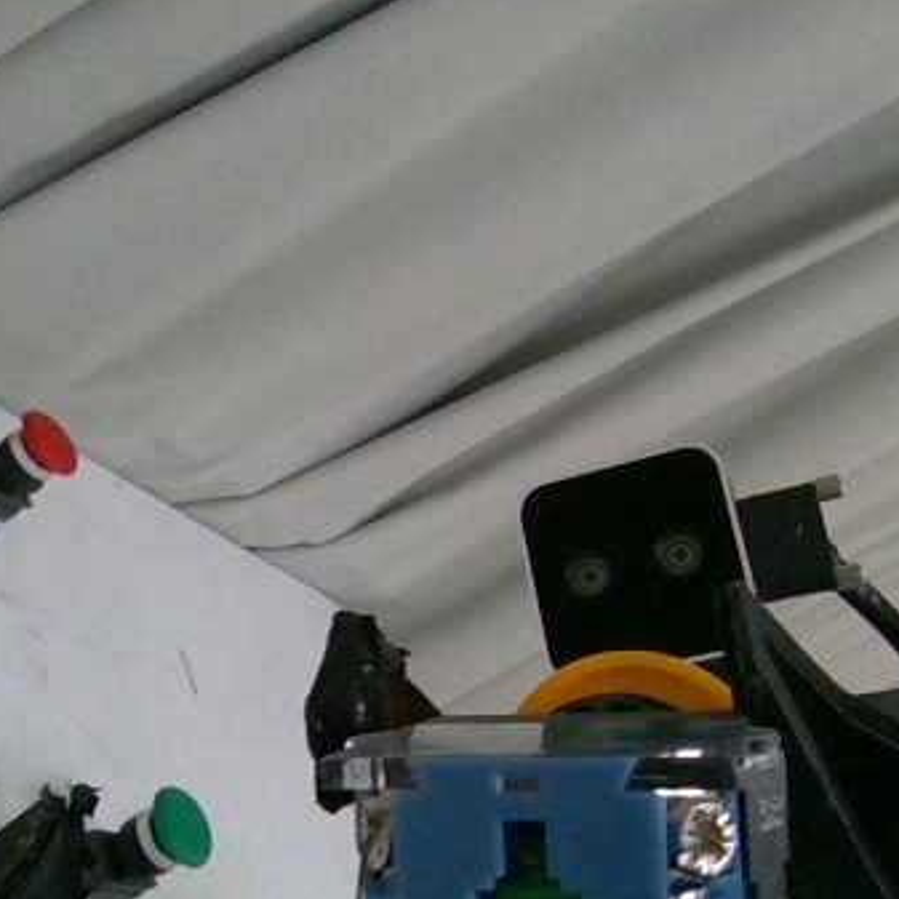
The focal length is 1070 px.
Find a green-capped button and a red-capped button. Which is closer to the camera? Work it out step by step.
Green-capped button: pixel (177, 825), depth ≈ 46.2 cm
Red-capped button: pixel (41, 446), depth ≈ 52.9 cm
Depths: 46.2 < 52.9
Answer: green-capped button
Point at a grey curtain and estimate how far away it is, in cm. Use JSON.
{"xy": [678, 166], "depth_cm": 64.4}
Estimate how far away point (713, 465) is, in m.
0.216
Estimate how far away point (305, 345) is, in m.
0.689
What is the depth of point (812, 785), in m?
0.138
